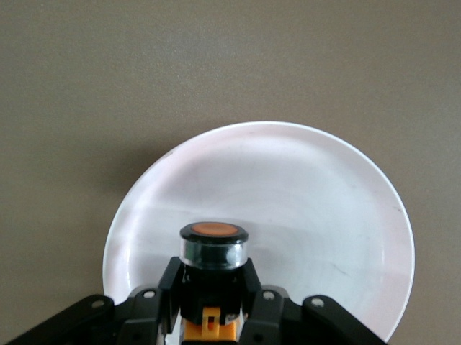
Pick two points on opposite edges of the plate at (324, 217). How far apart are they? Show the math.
Real span ≈ 17.2 cm
Edge pixels: (123, 202), (413, 242)
Span in the image = sqrt((413 - 123)^2 + (242 - 202)^2) = 293 px
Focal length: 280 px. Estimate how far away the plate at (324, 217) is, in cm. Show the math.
Distance from the camera = focal length * real span / span in the image = 280 * 17.2 / 293 = 16.4 cm
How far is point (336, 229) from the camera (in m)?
0.176
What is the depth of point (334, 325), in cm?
9.7
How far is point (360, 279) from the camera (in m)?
0.181
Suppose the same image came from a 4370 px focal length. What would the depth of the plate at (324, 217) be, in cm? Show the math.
Distance from the camera = focal length * real span / span in the image = 4370 * 17.2 / 293 = 256.5 cm
